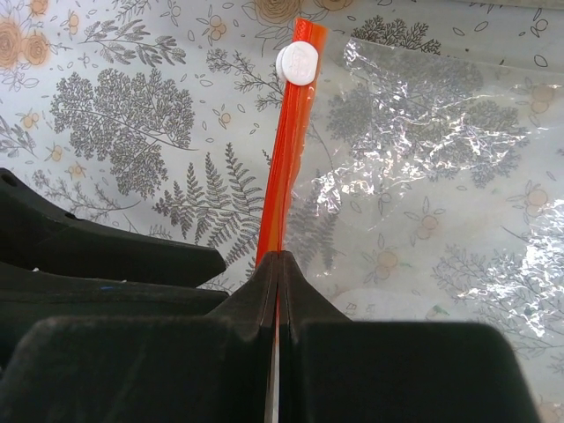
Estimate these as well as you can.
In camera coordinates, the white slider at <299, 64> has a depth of 13.3 cm.
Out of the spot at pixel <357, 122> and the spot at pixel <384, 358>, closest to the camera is the spot at pixel <384, 358>.
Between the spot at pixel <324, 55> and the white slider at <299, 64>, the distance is 11.6 cm.
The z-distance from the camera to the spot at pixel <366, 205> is 23.5 cm.
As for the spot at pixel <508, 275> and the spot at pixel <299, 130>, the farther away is the spot at pixel <508, 275>.
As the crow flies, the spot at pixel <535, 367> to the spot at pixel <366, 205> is 14.3 cm.
